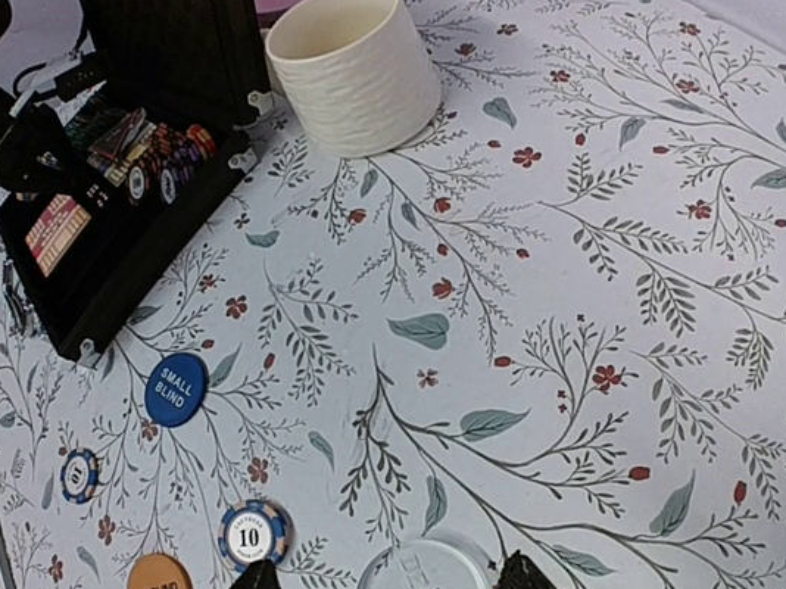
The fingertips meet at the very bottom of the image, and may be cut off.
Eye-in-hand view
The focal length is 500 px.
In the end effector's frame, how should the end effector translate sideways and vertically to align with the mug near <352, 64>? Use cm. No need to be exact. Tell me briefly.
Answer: Move 2 centimeters left and 11 centimeters up.
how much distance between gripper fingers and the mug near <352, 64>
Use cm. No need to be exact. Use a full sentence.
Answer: From the fingertips, the distance to the mug near <352, 64> comes to 26 centimeters.
